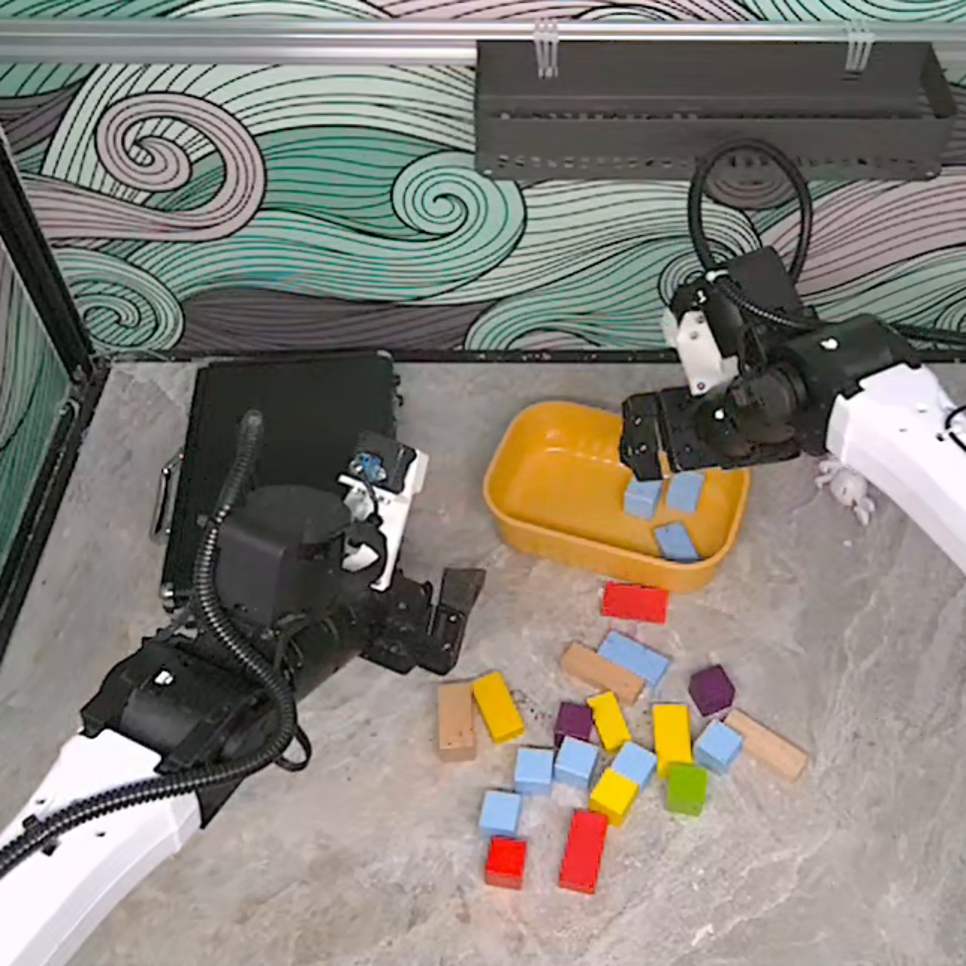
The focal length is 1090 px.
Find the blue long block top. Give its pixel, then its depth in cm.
(634, 655), 98.0 cm
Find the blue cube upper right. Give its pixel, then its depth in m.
(720, 745), 0.913 m
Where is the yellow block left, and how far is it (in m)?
(494, 693), 0.959 m
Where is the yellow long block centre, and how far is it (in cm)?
(672, 733), 93.3 cm
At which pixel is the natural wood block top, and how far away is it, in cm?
(583, 661), 98.2 cm
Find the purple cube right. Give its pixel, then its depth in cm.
(711, 690), 95.9 cm
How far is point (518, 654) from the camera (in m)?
0.997
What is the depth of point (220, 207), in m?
1.137
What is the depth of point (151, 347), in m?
1.271
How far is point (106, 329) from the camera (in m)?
1.253
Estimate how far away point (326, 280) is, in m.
1.224
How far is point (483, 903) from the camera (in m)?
0.850
